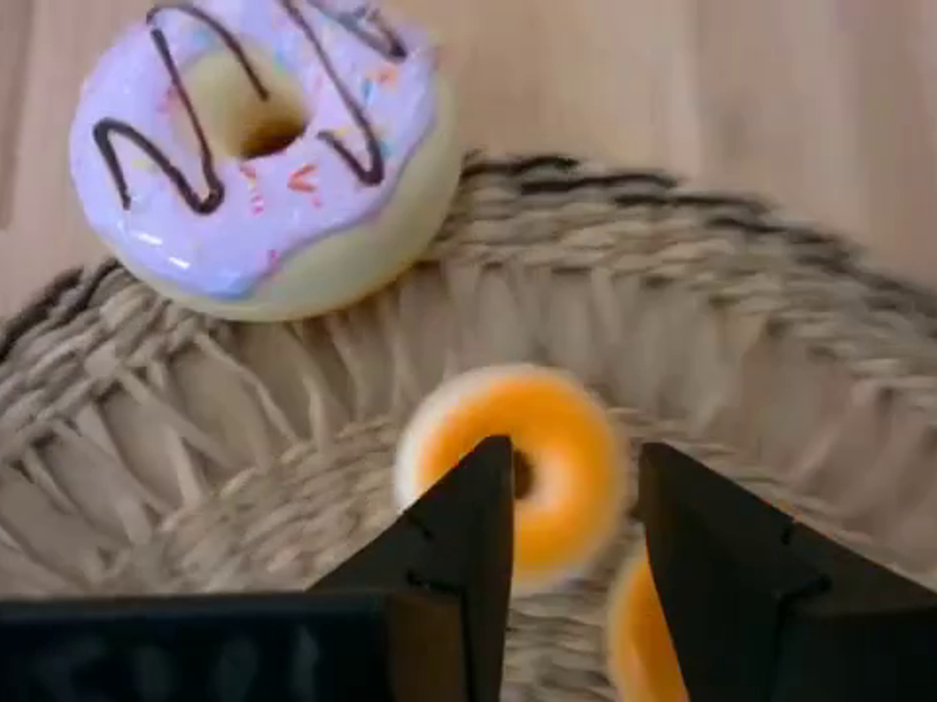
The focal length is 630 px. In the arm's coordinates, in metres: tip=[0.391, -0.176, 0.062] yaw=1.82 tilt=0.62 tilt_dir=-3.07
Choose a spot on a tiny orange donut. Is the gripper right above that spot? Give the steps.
Tiny orange donut: at (524, 402)
Where the gripper would land: (558, 480)
Gap right in the picture ≈ -0.007 m
Gap up in the picture ≈ 0.016 m
Picture right, in the arm's axes = (cos(yaw), sin(yaw)) = (cos(1.82), sin(1.82)) = (-0.247, 0.969)
Picture up, in the arm's axes = (-sin(yaw), cos(yaw)) = (-0.969, -0.247)
Move = gap right × picture right + gap up × picture up = -0.007 × (-0.247, 0.969) + 0.016 × (-0.969, -0.247) = (-0.014, -0.011) m
Target = tip + move = (0.391, -0.176) + (-0.014, -0.011) = (0.377, -0.187) m
Distance to move = √((-0.014)² + (-0.011)²) = 0.018 m
Lined up (within 0.02 m)? 0.018 < 0.02, so yes
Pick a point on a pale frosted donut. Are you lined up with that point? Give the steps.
Pale frosted donut: at (268, 155)
Where the gripper would land: (558, 480)
Gap right in the picture ≈ -0.065 m
Gap up in the picture ≈ 0.071 m
Picture right, in the arm's axes = (cos(yaw), sin(yaw)) = (cos(1.82), sin(1.82)) = (-0.247, 0.969)
Picture up, in the arm's axes = (-sin(yaw), cos(yaw)) = (-0.969, -0.247)
Move = gap right × picture right + gap up × picture up = -0.065 × (-0.247, 0.969) + 0.071 × (-0.969, -0.247) = (-0.053, -0.081) m
Target = tip + move = (0.391, -0.176) + (-0.053, -0.081) = (0.338, -0.257) m
Distance to move = √((-0.053)² + (-0.081)²) = 0.097 m
Lined up (within 0.02 m)? 0.097 ≥ 0.02, so no
